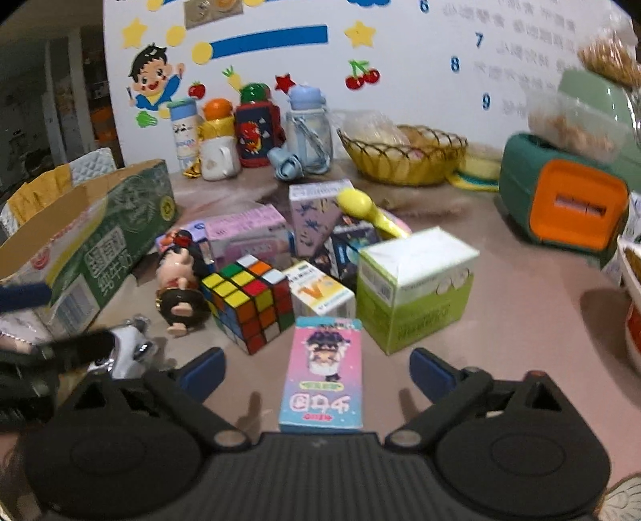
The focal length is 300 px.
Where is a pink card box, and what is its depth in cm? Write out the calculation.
Location: (322, 375)
Endpoints: (286, 373), (362, 374)
Size in the image = √((362 − 286)² + (374 − 373)²) = 76 px
Real size ≈ 4.5 cm
Distance = focal length × real size / size in the image = 300 × 4.5 / 76 = 17.8 cm
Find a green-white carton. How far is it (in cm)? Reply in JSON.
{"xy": [414, 289], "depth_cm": 19.1}
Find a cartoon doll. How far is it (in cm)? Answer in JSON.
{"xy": [180, 281], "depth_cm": 23.9}
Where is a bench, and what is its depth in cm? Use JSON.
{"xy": [520, 321], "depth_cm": 23.7}
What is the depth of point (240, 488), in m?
0.041
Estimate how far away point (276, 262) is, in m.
0.279
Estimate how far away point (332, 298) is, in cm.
22.8
